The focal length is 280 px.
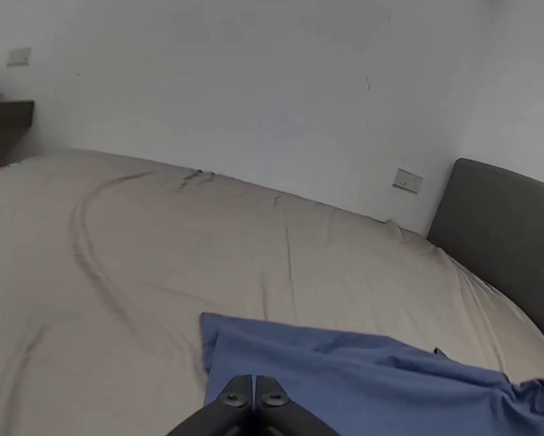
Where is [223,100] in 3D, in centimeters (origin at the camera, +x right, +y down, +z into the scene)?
(-20.8, -52.3, 119.6)

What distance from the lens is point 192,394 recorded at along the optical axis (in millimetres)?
254

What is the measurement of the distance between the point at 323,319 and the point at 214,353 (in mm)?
216

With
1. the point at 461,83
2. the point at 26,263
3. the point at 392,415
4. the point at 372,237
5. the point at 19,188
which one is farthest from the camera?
the point at 461,83

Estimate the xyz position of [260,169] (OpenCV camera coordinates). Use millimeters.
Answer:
(-50, -228, 1315)

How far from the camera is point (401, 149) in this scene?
4.445 feet

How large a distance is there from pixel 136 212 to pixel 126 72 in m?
0.846

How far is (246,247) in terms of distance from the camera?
25.67 inches

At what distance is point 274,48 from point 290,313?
1.148m

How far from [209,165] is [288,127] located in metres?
0.399

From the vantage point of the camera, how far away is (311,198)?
138.9 centimetres

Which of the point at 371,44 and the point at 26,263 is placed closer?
the point at 26,263

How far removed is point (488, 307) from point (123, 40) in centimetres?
179.6

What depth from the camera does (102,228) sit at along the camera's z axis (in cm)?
53.5

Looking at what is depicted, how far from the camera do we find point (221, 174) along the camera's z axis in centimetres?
129.9

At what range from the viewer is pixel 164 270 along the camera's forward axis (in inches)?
18.32

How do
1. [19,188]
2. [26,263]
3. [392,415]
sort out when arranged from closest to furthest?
1. [392,415]
2. [26,263]
3. [19,188]

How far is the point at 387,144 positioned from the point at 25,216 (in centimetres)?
145.8

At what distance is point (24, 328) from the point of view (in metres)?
0.240

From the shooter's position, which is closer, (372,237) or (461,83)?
(372,237)

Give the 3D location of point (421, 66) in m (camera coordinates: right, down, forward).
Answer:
(0.763, -0.789, 1.220)

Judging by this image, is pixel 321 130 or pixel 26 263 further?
pixel 321 130

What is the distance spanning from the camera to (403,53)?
1.193 m
